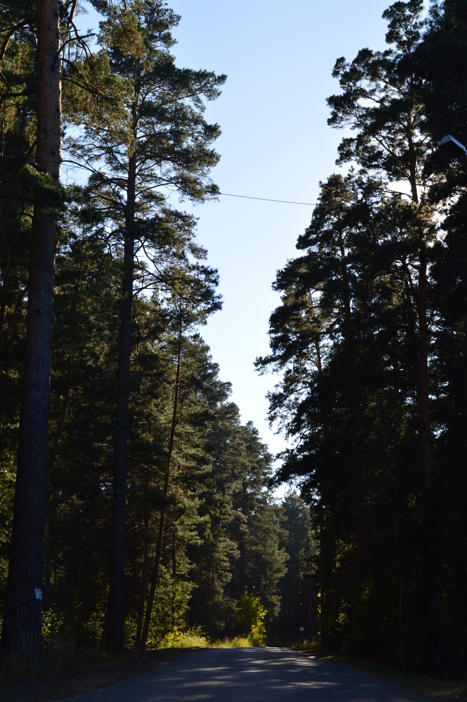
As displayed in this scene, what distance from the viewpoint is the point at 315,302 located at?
2653cm

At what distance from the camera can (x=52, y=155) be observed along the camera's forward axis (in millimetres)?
11523

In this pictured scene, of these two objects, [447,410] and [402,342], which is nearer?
[402,342]

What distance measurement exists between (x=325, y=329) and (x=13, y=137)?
54.6 ft

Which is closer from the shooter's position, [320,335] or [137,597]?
[320,335]

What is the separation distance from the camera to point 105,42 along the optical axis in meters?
13.6

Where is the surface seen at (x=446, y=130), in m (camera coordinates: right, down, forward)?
(5.61, -5.81, 15.63)

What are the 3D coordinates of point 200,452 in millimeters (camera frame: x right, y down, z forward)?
(-1594, 4865, 28234)

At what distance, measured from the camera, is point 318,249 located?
2655 cm

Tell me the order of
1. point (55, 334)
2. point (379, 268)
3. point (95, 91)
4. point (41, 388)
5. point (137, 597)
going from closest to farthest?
point (41, 388)
point (95, 91)
point (55, 334)
point (379, 268)
point (137, 597)

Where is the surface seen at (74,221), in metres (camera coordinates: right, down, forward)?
(-4.45, -3.62, 16.58)

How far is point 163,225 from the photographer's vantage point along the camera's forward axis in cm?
1930

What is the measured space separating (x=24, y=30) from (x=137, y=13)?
466 cm

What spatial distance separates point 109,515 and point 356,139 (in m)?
20.7

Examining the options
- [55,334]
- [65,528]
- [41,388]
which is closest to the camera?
[41,388]

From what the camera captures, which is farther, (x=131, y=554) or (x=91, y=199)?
(x=131, y=554)

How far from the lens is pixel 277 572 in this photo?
62312 mm

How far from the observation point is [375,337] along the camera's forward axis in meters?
20.3

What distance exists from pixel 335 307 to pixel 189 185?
892cm

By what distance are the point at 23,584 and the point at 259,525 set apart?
49242 mm

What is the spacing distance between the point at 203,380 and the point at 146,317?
24546 mm

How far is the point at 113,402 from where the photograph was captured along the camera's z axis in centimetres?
2008

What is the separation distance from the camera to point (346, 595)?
20.2 meters
